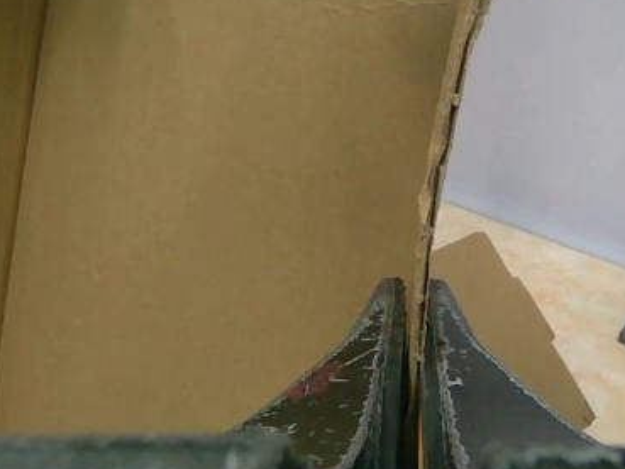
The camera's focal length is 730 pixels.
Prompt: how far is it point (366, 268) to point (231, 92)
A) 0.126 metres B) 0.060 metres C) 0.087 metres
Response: B) 0.060 metres

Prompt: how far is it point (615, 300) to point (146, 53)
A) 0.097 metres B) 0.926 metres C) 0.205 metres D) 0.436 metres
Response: D) 0.436 metres

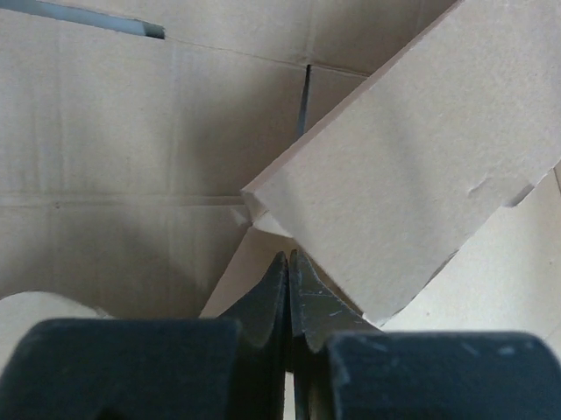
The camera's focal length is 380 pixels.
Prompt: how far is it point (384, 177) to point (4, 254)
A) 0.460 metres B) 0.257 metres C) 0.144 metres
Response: C) 0.144 metres

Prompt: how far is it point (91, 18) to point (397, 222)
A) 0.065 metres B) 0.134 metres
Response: B) 0.134 metres

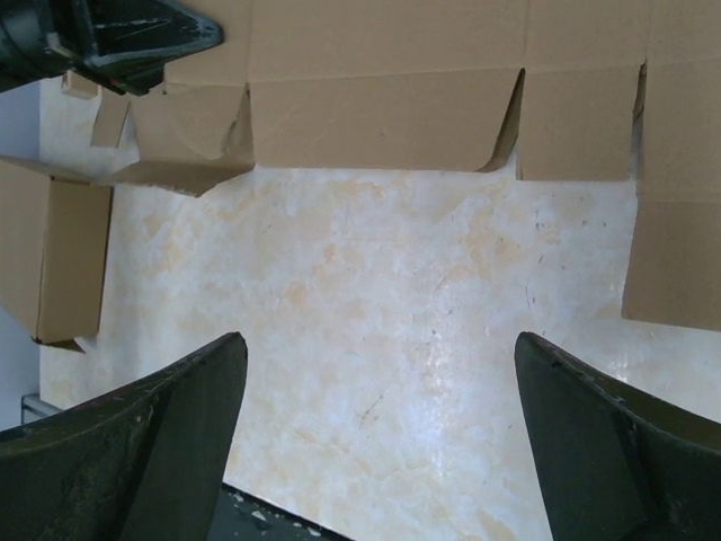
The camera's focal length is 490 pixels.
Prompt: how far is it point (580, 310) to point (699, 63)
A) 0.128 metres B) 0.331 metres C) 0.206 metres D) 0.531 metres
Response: A) 0.128 metres

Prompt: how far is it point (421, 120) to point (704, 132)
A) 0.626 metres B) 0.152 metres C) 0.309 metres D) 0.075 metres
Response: B) 0.152 metres

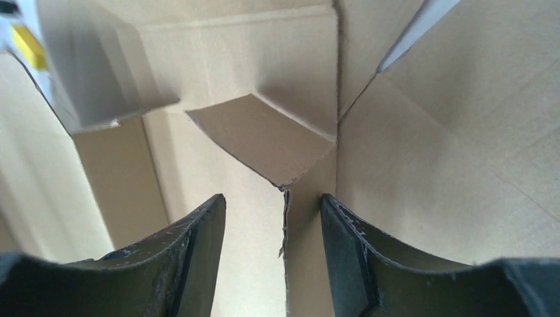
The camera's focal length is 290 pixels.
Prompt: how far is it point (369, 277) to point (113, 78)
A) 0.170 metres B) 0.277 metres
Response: B) 0.277 metres

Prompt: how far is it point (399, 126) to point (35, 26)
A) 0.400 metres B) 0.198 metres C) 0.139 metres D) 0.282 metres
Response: A) 0.400 metres

